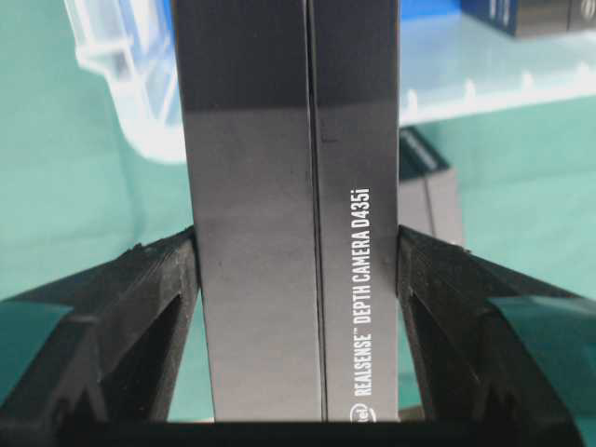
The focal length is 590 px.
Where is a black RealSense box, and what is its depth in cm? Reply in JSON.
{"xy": [289, 81], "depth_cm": 14.1}
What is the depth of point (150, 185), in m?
0.47
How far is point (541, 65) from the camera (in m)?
0.32
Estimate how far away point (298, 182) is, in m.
0.15
